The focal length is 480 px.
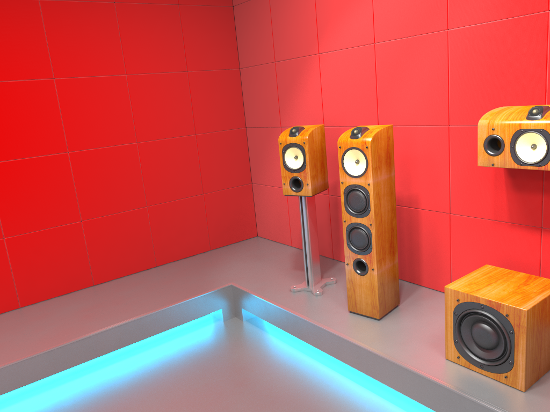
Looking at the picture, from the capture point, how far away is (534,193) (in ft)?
7.61

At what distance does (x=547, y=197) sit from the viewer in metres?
2.28

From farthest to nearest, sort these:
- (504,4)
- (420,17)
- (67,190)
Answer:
(67,190)
(420,17)
(504,4)

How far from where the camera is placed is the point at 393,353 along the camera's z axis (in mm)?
2273

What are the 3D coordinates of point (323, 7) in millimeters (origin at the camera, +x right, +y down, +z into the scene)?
(322, -1316, 3158)

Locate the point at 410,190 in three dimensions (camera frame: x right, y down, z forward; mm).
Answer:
(827, -93, 2906)

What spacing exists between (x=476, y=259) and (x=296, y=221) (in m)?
1.56

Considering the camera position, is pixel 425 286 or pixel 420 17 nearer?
pixel 420 17

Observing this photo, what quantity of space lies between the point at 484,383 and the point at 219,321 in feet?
6.06

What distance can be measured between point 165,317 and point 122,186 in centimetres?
111

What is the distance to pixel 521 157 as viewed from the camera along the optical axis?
210 centimetres

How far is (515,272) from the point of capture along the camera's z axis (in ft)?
7.16

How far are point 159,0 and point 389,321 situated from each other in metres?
2.81

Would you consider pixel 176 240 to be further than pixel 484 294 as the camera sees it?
Yes

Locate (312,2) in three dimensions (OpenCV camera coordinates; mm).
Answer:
(256, -1380, 3226)

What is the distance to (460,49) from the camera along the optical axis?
2463mm

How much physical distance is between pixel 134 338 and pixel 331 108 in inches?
78.3

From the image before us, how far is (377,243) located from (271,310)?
861 mm

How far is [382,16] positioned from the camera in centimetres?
280

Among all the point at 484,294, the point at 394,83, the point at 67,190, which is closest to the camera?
the point at 484,294

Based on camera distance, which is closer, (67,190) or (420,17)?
(420,17)

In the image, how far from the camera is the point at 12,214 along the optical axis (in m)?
3.16

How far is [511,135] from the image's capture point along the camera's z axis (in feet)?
6.95
